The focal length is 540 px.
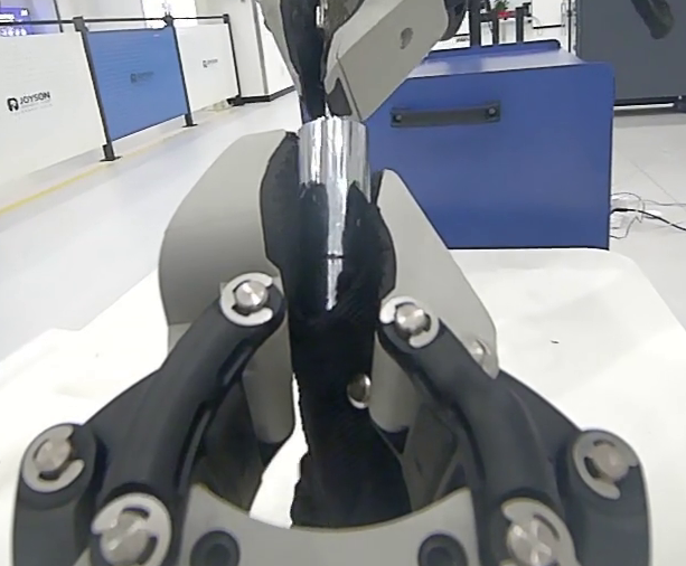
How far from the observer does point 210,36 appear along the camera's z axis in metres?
5.70

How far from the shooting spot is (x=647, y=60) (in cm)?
346.9

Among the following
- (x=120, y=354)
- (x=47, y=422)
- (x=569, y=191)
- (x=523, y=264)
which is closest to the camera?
(x=47, y=422)

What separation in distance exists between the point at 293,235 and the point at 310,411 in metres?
0.04

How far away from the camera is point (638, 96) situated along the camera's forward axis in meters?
3.64

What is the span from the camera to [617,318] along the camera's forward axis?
504mm

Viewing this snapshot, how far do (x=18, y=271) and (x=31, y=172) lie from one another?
1.66 meters

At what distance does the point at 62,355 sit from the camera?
488 mm

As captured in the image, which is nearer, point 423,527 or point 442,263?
point 423,527

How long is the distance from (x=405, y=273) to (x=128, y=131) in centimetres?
504.3

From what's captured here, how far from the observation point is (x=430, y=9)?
14.0 cm

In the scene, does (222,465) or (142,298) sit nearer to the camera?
(222,465)

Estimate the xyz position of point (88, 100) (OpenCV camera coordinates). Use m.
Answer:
(-2.056, -1.451, 4.079)

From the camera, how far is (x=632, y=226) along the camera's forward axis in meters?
2.14

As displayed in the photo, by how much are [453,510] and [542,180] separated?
0.67 m

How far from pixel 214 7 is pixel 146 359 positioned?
6171 millimetres

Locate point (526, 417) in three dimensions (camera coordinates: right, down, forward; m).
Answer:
(0.026, 0.019, 0.080)

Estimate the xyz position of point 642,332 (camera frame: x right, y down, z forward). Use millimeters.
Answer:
(261, 43, 479)

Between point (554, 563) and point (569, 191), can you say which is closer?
point (554, 563)

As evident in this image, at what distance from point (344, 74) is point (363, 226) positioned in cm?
4.0

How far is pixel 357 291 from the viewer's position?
4.48 inches

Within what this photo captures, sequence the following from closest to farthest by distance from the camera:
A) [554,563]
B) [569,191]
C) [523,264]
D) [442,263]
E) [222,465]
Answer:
1. [554,563]
2. [222,465]
3. [442,263]
4. [523,264]
5. [569,191]

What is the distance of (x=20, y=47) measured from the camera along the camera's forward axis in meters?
3.41
